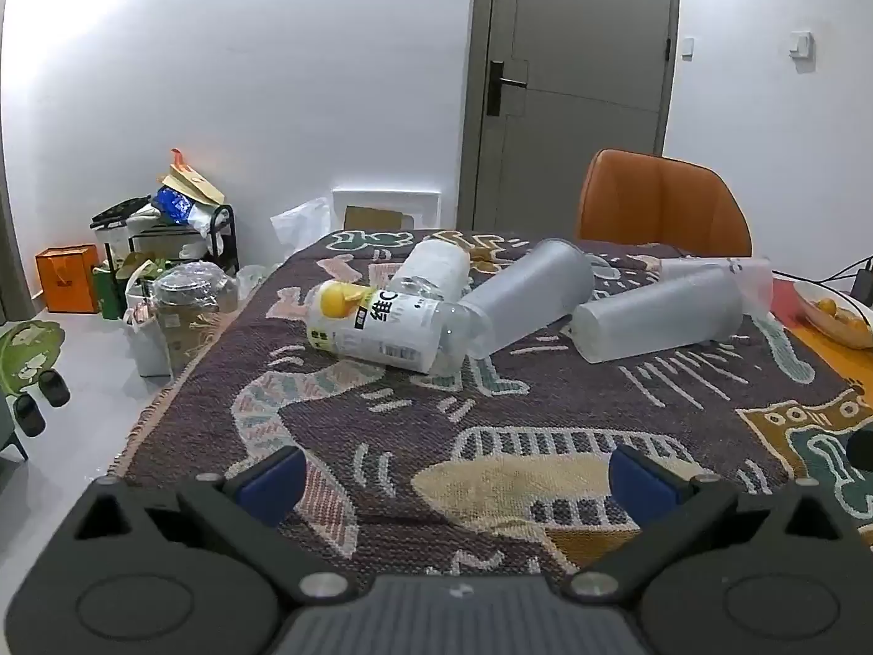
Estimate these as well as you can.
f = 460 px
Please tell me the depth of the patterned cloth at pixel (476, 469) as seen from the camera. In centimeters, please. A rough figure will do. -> Its depth is about 30cm.
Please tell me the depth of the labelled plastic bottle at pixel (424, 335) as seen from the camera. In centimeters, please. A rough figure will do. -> Its depth is about 36cm.
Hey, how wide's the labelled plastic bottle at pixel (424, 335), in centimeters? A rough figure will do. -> I'd say 6cm.
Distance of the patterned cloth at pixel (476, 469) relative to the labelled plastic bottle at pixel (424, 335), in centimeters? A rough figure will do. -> I'd say 11cm.
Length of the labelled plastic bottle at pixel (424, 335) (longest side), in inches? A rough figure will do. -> I make the labelled plastic bottle at pixel (424, 335) about 5in.
